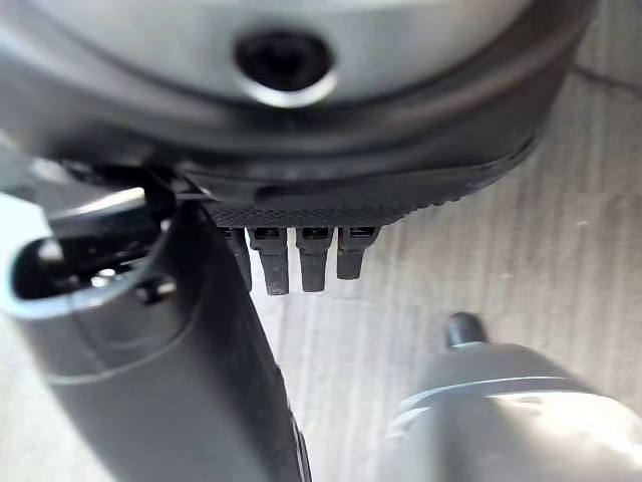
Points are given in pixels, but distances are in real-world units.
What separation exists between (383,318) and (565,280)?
0.327 meters

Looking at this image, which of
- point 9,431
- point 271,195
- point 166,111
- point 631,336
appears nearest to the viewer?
point 166,111

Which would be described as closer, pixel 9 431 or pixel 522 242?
pixel 522 242

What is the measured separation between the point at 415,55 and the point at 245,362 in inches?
2.51

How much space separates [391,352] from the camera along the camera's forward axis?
0.558m

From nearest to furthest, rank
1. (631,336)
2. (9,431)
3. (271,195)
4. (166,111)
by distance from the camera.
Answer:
(166,111) < (271,195) < (631,336) < (9,431)

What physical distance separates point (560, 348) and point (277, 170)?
2.228ft

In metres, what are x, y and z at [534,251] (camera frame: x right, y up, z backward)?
(0.384, 0.000, -0.543)

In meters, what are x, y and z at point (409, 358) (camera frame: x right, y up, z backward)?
(0.163, -0.196, -0.550)

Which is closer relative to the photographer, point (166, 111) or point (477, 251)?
point (166, 111)

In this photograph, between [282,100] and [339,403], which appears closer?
[282,100]

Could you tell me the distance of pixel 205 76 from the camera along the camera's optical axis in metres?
0.044

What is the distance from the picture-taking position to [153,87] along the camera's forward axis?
43mm

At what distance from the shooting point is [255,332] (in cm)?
7.1

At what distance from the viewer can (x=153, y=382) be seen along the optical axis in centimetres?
5.1

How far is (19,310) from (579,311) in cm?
70.9

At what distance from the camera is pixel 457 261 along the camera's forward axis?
1.813 ft

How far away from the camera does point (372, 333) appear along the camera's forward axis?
0.567m

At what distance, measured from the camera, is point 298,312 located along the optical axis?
59.0 centimetres

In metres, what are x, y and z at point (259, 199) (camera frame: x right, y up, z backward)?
(-0.013, 0.012, -0.067)

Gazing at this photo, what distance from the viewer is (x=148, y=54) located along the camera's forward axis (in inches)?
1.58

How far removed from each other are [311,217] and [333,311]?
0.515 metres
